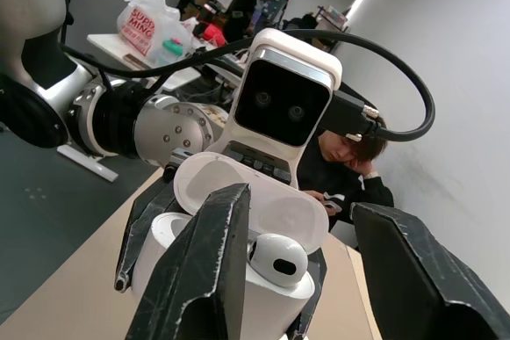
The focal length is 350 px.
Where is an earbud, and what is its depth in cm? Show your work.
Pixel: (277, 257)
Edge pixels: (252, 246), (304, 272)
Apparent span = sqrt((304 - 252)**2 + (272 - 246)**2) = 58 px
Physical span ~ 1.7 cm
Depth = focal length * physical span / apparent span = 350 * 1.7 / 58 = 10.3 cm
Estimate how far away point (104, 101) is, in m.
0.274
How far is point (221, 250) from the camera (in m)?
0.065
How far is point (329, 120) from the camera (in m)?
0.177
